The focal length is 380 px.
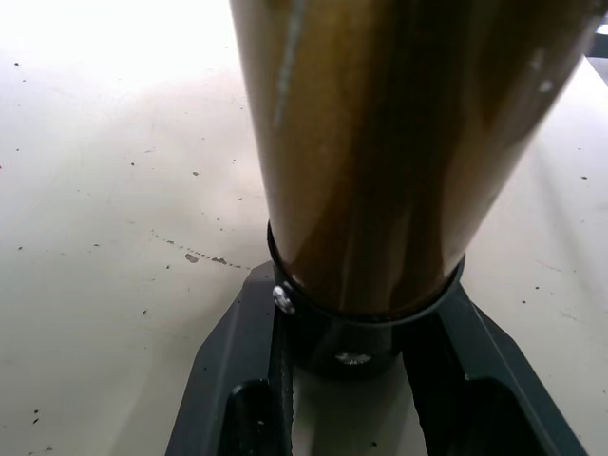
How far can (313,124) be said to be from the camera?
45 millimetres

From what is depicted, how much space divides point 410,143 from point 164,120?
130 millimetres

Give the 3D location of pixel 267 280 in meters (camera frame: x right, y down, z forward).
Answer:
(-0.007, 0.011, 0.076)

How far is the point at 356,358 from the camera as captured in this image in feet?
0.25

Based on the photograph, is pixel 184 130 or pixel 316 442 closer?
pixel 316 442

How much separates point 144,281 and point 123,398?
0.03 metres

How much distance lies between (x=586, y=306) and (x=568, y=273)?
0.01 meters

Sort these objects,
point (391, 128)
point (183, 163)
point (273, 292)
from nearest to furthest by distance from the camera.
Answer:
point (391, 128) → point (273, 292) → point (183, 163)

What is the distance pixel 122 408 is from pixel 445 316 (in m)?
0.07

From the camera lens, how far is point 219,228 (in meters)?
0.11

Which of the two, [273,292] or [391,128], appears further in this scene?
[273,292]

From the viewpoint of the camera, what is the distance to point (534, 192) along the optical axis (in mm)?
136

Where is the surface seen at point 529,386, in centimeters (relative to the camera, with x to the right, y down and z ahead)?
(3.6, 2.5, 5.9)

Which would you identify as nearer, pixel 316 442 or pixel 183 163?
pixel 316 442

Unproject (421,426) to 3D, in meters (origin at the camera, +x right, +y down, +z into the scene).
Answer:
(0.024, 0.041, 0.077)

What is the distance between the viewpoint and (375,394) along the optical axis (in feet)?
0.28

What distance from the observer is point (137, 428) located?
0.255ft

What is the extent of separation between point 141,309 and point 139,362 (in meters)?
0.01

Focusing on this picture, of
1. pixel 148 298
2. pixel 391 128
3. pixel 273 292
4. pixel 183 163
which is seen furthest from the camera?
pixel 183 163

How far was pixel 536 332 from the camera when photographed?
0.320 ft

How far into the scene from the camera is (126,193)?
0.400 feet

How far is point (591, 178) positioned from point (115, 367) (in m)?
0.17

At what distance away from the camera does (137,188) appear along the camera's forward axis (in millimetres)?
123
